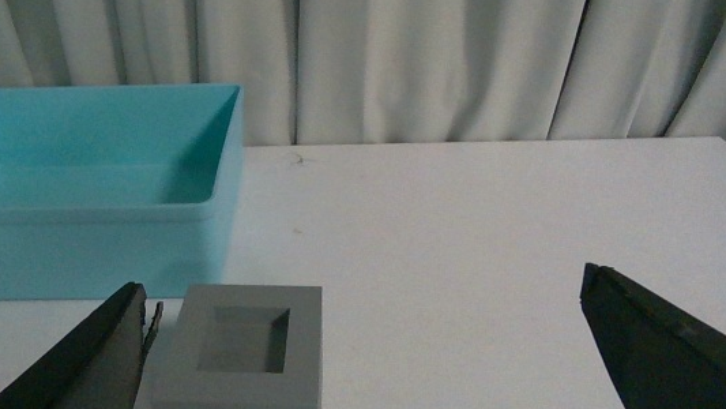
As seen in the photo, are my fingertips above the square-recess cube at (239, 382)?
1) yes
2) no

1

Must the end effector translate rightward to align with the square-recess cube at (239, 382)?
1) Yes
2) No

2

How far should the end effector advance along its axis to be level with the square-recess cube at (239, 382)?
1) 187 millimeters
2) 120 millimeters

2

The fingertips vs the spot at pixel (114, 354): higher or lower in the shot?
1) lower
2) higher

2

